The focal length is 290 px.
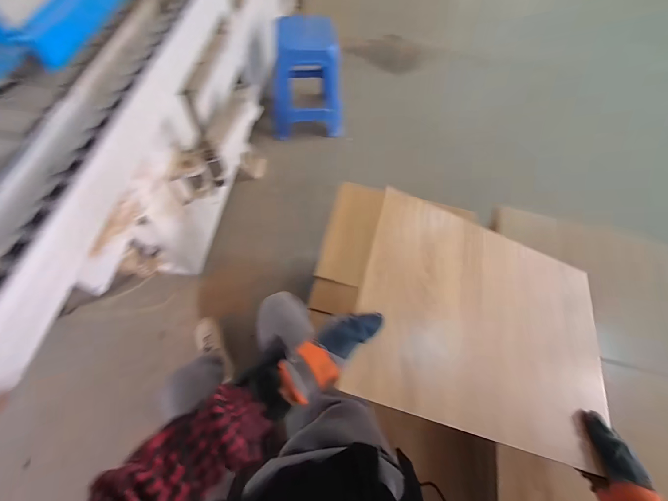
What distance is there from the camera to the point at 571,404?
0.433 metres

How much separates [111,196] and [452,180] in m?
1.236

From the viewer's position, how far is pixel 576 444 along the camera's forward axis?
408 mm

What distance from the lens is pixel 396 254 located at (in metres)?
0.442

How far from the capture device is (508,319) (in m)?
0.466

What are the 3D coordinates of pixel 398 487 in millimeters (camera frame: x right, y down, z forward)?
(93, 345, 421)

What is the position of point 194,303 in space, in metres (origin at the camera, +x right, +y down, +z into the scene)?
(-0.582, 0.222, 1.201)

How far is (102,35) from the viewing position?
23.16 inches

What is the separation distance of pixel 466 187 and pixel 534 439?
3.412 feet

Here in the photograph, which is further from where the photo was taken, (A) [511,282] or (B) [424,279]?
(A) [511,282]

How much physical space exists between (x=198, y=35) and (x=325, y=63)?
0.835 meters

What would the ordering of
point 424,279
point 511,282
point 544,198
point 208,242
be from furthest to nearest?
point 208,242 > point 544,198 > point 511,282 > point 424,279

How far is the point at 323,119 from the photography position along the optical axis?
1.598 metres

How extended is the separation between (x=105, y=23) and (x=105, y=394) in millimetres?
1220

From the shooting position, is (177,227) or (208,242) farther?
(208,242)

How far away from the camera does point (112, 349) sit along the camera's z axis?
1.150 meters

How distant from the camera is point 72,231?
1.455ft

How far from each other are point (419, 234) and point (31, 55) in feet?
2.289

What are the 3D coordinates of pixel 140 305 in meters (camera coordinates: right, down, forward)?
(-0.804, 0.228, 1.199)

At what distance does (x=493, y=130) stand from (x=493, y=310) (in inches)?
36.18

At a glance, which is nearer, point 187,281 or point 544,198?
point 544,198

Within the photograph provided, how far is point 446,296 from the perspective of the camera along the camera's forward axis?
44.7 cm

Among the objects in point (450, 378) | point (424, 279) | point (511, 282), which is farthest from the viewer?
point (511, 282)
